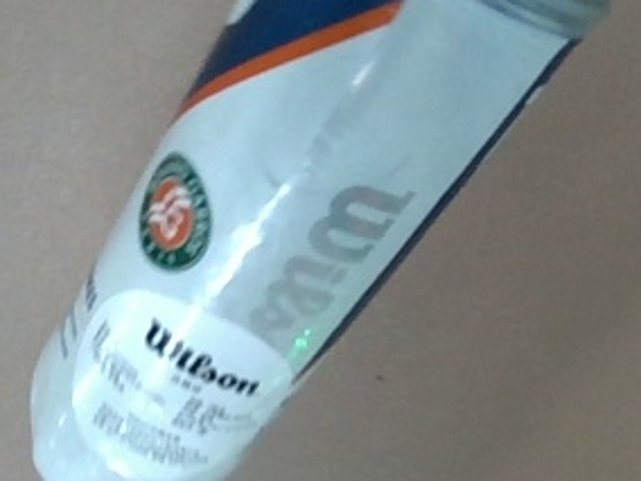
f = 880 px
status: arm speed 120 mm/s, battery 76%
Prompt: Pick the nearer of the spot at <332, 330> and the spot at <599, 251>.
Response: The spot at <332, 330> is closest.

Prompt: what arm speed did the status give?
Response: The arm speed is 120 mm/s.

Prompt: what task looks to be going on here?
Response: Possibly approaching or inspecting an item on a plain brown surface, but no clear action is visible.

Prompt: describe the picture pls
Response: A clear plastic Wilson tube with a white label and a round green and orange logo lies at an angle against a plain brown surface.

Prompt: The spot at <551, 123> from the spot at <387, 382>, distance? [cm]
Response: Around 11.4cm, point to point.

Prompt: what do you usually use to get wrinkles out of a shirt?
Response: An iron

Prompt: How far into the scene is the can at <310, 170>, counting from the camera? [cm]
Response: Estimated at 19.4cm.

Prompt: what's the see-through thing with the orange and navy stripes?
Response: A Wilson tennis ball tube

